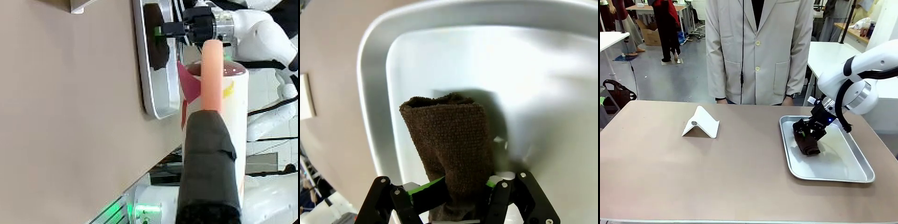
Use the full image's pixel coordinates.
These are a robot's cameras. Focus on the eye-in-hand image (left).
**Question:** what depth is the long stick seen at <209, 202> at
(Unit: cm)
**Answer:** Somewhere near 10.1 cm.

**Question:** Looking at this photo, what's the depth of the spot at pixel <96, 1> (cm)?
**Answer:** The depth is 69.2 cm.

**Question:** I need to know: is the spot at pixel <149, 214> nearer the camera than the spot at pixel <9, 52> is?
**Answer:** No

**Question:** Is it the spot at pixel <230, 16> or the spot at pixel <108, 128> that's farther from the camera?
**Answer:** The more distant is the spot at pixel <230, 16>.

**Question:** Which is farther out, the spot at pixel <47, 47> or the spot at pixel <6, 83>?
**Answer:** I think the spot at pixel <47, 47>.

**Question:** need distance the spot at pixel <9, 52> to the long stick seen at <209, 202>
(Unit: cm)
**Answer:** roughly 39.3 cm

